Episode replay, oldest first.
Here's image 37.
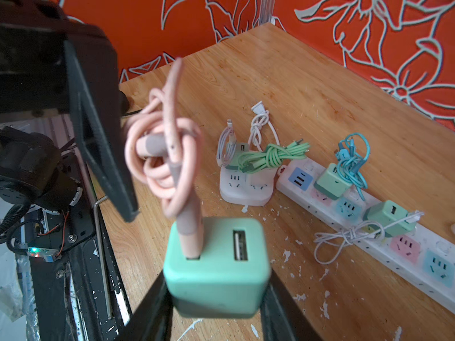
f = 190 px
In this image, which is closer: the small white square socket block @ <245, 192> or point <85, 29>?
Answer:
point <85, 29>
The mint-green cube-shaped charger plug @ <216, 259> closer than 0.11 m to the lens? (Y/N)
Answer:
Y
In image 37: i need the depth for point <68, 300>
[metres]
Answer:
around 0.282 m
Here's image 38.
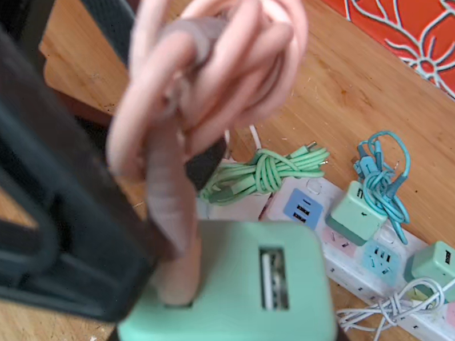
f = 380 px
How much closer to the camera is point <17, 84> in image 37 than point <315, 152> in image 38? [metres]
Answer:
0.194 m
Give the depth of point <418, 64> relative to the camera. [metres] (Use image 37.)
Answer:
around 0.466 m
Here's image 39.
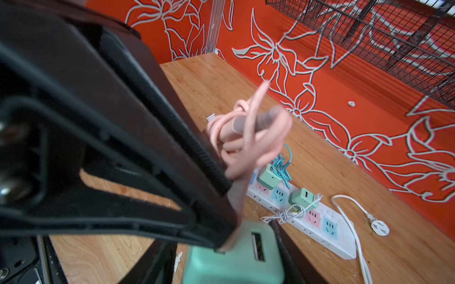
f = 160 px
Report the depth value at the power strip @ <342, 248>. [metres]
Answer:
around 0.335 m
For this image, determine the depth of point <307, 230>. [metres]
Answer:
around 0.348 m
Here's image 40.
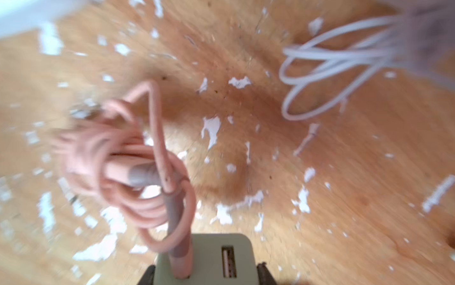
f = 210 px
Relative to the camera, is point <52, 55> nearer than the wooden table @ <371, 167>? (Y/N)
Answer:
Y
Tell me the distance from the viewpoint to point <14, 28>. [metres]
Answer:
around 0.094 m
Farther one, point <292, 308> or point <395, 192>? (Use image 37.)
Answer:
point <395, 192>
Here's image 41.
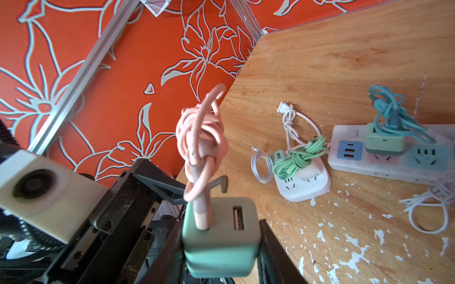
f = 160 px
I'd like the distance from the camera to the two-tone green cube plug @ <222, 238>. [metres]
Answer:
around 0.076 m
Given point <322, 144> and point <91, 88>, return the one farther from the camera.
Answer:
point <91, 88>
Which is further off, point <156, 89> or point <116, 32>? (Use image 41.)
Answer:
point <156, 89>
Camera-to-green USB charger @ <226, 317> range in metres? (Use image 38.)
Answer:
around 0.074 m
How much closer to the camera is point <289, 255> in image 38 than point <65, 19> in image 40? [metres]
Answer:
0.022 m
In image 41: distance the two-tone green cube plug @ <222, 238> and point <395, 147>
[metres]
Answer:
around 0.295 m
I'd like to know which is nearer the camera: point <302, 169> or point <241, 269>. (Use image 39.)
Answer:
point <241, 269>
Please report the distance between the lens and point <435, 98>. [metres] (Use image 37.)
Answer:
around 0.473 m
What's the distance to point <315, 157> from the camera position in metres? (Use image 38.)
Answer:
around 0.288 m
